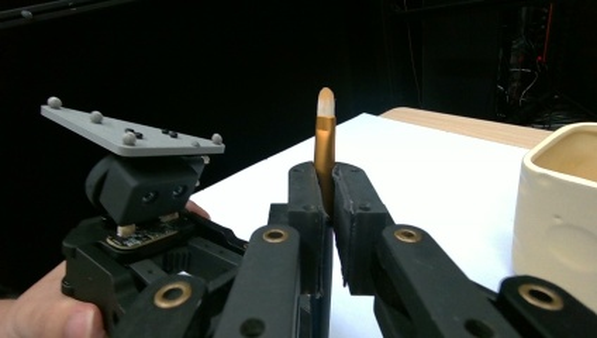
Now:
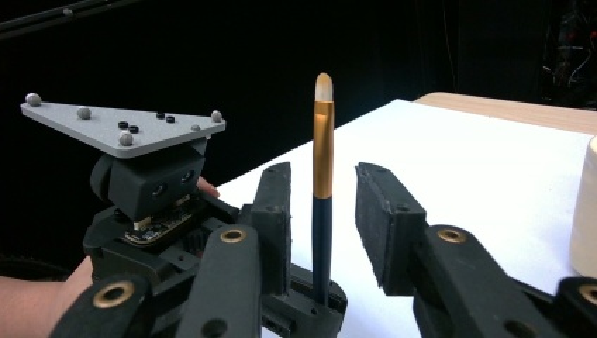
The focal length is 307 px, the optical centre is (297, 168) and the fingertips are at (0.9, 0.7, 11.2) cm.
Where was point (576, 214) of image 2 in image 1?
[515, 223]
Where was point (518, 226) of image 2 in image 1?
[472, 233]
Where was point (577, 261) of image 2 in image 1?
[518, 265]
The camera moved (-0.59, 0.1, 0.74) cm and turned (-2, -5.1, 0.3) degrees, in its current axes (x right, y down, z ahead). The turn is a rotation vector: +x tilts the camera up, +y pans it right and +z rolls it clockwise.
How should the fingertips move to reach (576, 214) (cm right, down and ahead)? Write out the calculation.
Match in image 1: (515, 223)
Lens distortion: small
Without the rotation = (515, 223) rotated by (2, 5.1, -0.3) degrees = (558, 214)
Parallax in x = 558 - 576 = -18 px
Pixels from centre = 558 - 297 = 261 px
Depth = (focal length * move right - pixels from centre * move ahead) / parallax = (307 * (-0.59) - 261 * 0.74) / (-18) = (-181.13 - 193.14) / (-18) = -374.27 / (-18) = 20.8 cm
Right of the camera ≈ 19.1 cm
Down from the camera ≈ 3.2 cm
Offset = (right, down, depth) - fingertips = (19.1, 3.2, 20.8) - (0.9, 0.7, 11.2) = (18.2, 2.5, 9.6) cm
Is that point where the fingertips would close? no
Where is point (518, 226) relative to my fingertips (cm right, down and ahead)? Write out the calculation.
Match in image 1: (472, 233)
Lens distortion: small, but the shift is too small to rely on once the turn is undone
Depth by eye ≈ 28.1 cm
Right of the camera ≈ 20.4 cm
Down from the camera ≈ 5.3 cm
Offset = (right, down, depth) - fingertips = (20.4, 5.3, 28.1) - (0.9, 0.7, 11.2) = (19.5, 4.6, 16.9) cm
Is that point where the fingertips would close? no
